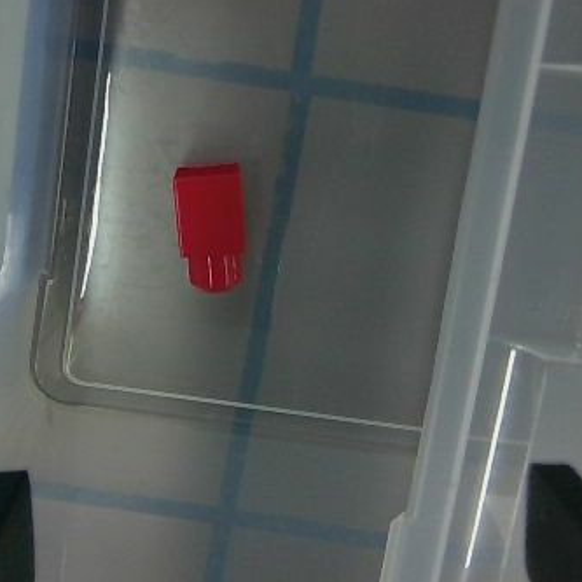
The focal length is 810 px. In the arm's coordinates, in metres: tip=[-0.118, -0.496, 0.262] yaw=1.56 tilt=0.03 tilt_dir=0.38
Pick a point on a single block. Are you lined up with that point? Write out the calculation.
Single block: pixel (210, 226)
Going straight down, the gripper lands at: (235, 251)
Gap right in the image ≈ -0.011 m
Gap up in the image ≈ 0.012 m
Image right, in the arm's axes = (cos(yaw), sin(yaw)) = (cos(1.56), sin(1.56)) = (0.011, 1.000)
Image up, in the arm's axes = (-sin(yaw), cos(yaw)) = (-1.000, 0.011)
Move = gap right × image right + gap up × image up = -0.011 × (0.011, 1.000) + 0.012 × (-1.000, 0.011) = (-0.012, -0.011) m
New position = tip + move = (-0.118, -0.496) + (-0.012, -0.011) = (-0.130, -0.507) m
Distance to move = √((-0.012)² + (-0.011)²) = 0.016 m
Lined up (within 0.02 m)? 0.016 < 0.02, so yes
